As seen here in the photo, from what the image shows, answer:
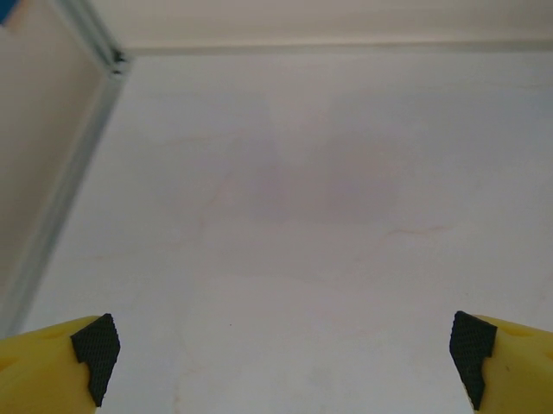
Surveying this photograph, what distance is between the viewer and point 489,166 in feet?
1.331

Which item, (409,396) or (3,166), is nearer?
(409,396)

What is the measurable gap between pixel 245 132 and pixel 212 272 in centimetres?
20.0

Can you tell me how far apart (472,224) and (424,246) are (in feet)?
0.198

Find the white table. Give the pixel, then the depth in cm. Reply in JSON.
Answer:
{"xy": [311, 172], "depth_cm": 43.0}

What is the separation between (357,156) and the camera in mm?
433

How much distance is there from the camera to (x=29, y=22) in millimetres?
463

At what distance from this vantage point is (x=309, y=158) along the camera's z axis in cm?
44.0

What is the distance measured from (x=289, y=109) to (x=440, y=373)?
36.5cm

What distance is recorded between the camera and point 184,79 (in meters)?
0.535

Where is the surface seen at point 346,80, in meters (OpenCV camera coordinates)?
(0.102, -0.184, 0.494)

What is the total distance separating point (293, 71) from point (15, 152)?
1.317ft

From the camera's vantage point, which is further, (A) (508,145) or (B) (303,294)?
(A) (508,145)

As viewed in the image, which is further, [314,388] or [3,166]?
[3,166]

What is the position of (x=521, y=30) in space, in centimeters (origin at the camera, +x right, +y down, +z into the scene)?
(35.3, -25.4, 48.6)

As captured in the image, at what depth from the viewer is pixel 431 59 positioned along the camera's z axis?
1.625 ft

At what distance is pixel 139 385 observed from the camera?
0.340 meters

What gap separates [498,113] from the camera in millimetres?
439
